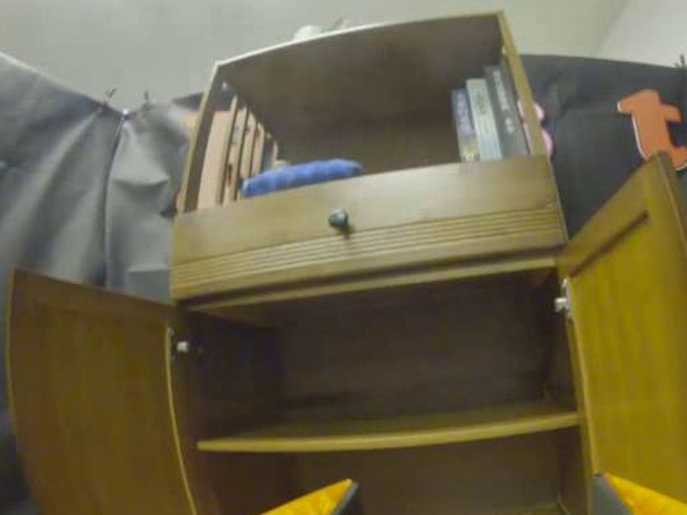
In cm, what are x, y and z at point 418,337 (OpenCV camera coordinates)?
(14.2, 17.4, 81.2)

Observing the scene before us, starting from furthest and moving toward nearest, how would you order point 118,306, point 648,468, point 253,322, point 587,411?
point 253,322 > point 118,306 > point 587,411 > point 648,468

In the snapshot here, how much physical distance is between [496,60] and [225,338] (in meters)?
0.815

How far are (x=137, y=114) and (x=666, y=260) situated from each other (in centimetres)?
139.8

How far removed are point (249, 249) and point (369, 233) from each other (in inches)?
6.69

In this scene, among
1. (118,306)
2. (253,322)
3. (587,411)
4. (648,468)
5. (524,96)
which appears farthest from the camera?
(253,322)

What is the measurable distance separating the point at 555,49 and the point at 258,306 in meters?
2.541

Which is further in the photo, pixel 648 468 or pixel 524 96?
pixel 524 96

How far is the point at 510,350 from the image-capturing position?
76.4 centimetres

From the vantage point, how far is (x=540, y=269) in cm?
50.7

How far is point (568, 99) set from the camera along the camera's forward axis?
3.157ft

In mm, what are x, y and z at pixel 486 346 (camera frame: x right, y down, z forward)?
(269, 194, 777)

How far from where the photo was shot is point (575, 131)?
929mm

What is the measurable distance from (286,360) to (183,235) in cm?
37.4

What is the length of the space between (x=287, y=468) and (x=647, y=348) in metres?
0.722

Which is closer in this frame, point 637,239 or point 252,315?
point 637,239

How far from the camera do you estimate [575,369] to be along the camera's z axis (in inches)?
17.18

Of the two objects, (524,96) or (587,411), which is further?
(524,96)

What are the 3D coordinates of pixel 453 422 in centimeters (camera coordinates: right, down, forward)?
(14.0, 25.3, 53.2)

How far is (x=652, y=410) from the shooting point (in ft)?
0.798

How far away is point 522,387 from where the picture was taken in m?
0.738

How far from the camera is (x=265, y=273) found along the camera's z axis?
0.572 metres

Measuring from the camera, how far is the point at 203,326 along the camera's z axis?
0.653 m
